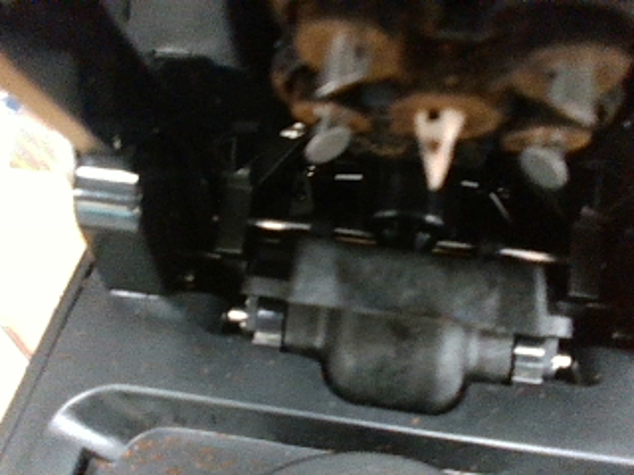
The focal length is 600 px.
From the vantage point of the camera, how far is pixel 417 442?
0.314 feet

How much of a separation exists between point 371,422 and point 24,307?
114mm

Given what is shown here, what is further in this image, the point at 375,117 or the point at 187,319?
the point at 187,319

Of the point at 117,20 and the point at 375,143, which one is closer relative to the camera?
the point at 117,20

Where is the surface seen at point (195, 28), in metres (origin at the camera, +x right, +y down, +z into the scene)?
(-0.014, -0.022, 0.063)

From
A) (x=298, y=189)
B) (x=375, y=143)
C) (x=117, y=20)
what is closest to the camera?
(x=117, y=20)

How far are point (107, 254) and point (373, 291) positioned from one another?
0.160ft

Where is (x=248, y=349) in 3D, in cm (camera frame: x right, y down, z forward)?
(-1.3, 1.9, 10.3)

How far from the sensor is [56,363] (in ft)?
0.329

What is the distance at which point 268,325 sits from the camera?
0.104 meters

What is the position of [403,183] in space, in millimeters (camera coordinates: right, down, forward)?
(13, -9, 106)

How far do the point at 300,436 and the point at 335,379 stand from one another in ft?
0.037

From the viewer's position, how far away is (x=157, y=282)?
105 mm

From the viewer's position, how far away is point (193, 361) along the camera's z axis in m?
0.101

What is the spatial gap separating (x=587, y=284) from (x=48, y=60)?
9.3 cm

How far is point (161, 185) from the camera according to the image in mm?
99

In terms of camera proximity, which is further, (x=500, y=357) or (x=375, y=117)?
(x=500, y=357)

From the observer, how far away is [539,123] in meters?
0.061

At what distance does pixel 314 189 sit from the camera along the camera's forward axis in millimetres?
166

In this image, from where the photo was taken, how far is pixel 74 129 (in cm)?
7.5

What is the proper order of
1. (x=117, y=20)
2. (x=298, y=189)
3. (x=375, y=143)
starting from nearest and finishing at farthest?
1. (x=117, y=20)
2. (x=375, y=143)
3. (x=298, y=189)

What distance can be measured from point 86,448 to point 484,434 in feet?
0.204
